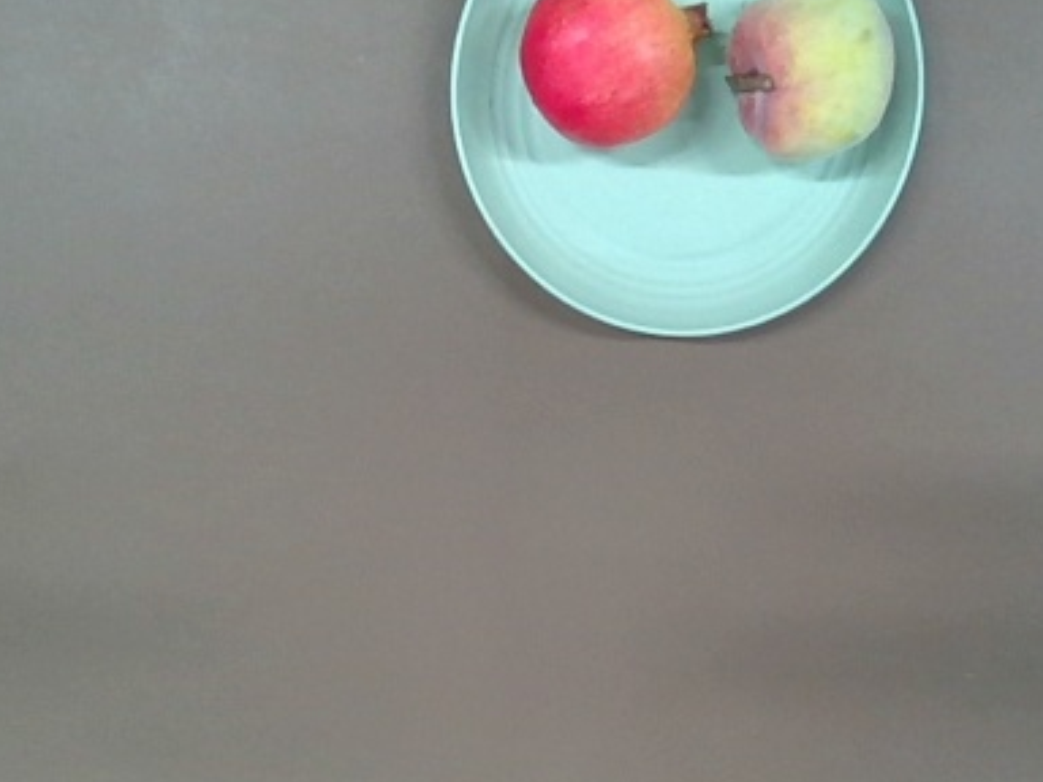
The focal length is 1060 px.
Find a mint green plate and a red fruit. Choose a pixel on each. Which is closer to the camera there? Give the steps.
Mint green plate: at (674, 234), depth ~ 53.4 cm
Red fruit: at (607, 44), depth ~ 44.8 cm
Compare the depths: 44.8 < 53.4
Closer to the camera: red fruit
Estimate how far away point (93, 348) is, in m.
0.556
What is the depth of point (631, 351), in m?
0.554
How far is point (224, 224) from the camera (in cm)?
53.8
